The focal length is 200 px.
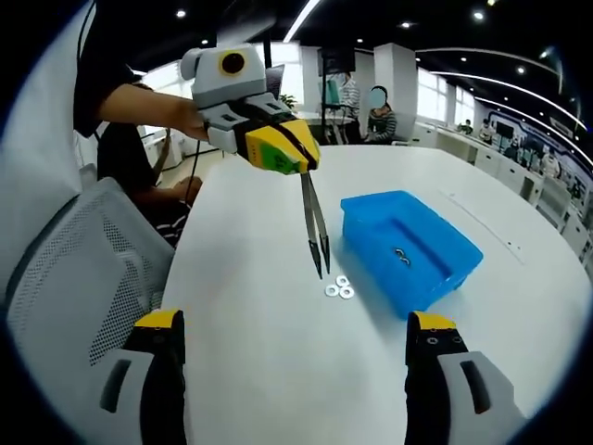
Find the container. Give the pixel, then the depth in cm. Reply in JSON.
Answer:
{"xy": [371, 256], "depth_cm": 20.7}

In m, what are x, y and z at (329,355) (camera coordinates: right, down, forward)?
(0.027, 0.111, 0.140)

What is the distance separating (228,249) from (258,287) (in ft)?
0.271

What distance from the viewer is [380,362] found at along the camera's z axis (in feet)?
0.421

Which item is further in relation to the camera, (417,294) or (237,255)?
(237,255)

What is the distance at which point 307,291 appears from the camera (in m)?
0.200

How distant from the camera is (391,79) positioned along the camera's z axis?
2793 mm

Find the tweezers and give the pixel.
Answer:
(316, 222)

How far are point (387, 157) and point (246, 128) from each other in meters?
0.637

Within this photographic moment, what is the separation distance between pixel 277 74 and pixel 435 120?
17.318ft

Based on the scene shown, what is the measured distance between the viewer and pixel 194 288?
0.201m

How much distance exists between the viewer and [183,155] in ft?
12.349

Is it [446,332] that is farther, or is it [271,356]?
[271,356]

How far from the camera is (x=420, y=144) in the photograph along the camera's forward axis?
8.532 ft

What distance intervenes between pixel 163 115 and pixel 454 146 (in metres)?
3.490

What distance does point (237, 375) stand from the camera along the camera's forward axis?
0.409 feet

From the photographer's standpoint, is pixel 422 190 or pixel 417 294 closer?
pixel 417 294

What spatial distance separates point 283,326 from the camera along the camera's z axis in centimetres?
16.6

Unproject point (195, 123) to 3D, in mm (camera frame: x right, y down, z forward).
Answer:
(-118, -119, 183)
